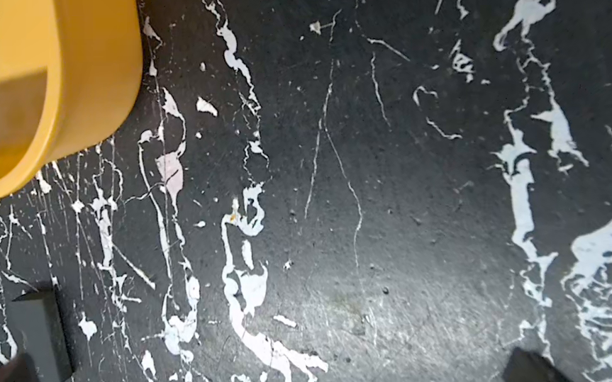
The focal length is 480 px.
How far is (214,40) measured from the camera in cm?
19.7

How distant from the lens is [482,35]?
0.165m

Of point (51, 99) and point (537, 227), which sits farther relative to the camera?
point (537, 227)

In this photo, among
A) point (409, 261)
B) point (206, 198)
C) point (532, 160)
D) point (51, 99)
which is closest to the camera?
point (51, 99)

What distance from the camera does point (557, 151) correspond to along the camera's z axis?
0.550 feet

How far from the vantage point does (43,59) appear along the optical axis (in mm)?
222

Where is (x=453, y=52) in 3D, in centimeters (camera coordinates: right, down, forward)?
(5.3, -4.7, 16.9)

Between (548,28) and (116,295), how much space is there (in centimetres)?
22.2

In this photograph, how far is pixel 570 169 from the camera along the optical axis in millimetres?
168

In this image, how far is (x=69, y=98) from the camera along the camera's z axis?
6.07 inches

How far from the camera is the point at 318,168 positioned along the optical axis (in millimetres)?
197

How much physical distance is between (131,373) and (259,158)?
131mm

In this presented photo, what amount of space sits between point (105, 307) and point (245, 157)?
113 millimetres

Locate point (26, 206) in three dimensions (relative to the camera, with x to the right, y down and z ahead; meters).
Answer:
(-0.151, 0.007, 0.254)

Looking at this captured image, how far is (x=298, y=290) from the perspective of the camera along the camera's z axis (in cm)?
21.4

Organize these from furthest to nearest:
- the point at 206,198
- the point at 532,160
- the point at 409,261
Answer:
the point at 206,198, the point at 409,261, the point at 532,160

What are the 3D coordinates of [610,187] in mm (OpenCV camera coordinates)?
(100, -3, 166)

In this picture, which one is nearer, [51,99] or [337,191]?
[51,99]

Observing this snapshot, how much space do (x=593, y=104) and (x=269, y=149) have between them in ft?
0.389

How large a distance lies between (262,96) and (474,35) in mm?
85

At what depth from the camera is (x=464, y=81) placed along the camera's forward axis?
17.1 cm

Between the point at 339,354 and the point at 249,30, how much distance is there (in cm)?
13.2

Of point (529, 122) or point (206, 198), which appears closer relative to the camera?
point (529, 122)
